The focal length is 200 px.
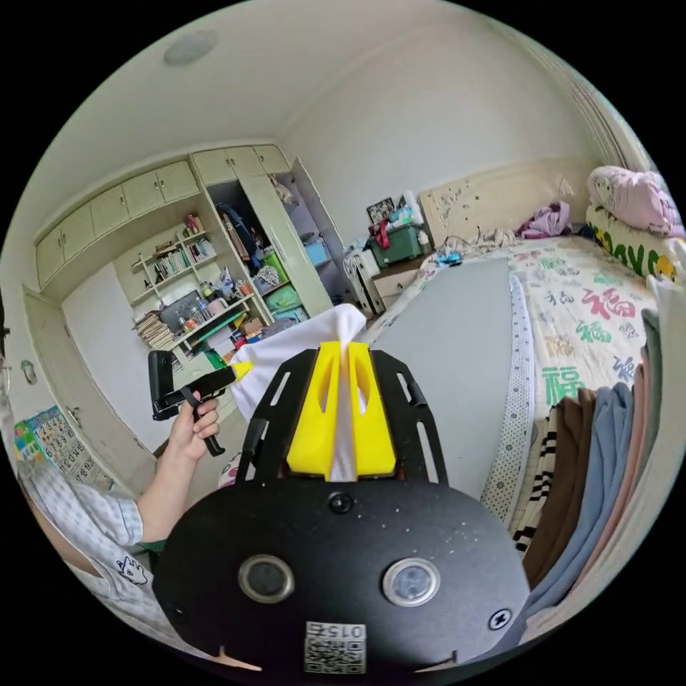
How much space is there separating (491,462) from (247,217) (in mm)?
3705

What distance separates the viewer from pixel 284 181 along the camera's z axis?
2.78m

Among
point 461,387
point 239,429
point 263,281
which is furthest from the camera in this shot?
point 263,281

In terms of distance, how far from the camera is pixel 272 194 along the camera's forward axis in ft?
8.53

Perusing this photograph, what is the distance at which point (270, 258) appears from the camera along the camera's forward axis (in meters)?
2.80

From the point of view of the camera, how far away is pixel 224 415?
7.837 feet

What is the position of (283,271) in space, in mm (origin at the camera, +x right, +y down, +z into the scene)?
(-921, -1232, 2888)

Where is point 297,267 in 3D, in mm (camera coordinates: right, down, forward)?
(-728, -1337, 3020)

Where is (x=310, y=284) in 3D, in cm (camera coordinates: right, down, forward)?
(-54.0, -111.1, 319.9)

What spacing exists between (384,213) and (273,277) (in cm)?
187.5

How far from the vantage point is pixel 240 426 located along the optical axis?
81.03 inches

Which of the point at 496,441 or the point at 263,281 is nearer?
the point at 496,441

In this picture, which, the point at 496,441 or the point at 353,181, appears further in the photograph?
the point at 353,181

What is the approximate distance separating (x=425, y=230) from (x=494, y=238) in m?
0.97

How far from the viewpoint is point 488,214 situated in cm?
158.0

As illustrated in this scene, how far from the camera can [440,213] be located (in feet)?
6.32

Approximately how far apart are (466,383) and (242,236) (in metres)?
3.21

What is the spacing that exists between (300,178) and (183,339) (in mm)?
3178

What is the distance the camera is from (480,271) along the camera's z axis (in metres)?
1.08

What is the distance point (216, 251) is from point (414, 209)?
9.575 ft

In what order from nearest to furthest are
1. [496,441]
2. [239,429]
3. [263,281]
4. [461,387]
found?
[496,441] < [461,387] < [239,429] < [263,281]

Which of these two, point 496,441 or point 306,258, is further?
point 306,258

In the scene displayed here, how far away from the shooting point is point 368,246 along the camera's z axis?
8.237 feet
